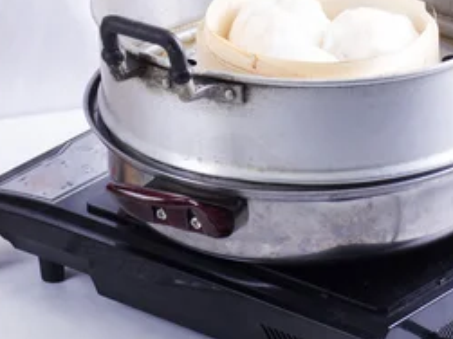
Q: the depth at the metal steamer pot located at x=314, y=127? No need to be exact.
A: about 1.3 m
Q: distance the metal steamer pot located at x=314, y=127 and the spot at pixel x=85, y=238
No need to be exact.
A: about 0.2 m
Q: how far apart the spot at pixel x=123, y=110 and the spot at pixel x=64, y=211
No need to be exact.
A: about 0.1 m
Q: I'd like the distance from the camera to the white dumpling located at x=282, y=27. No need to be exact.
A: about 1.5 m
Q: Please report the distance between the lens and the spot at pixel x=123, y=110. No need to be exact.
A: about 1.4 m
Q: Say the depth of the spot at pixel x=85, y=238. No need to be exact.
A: about 1.4 m
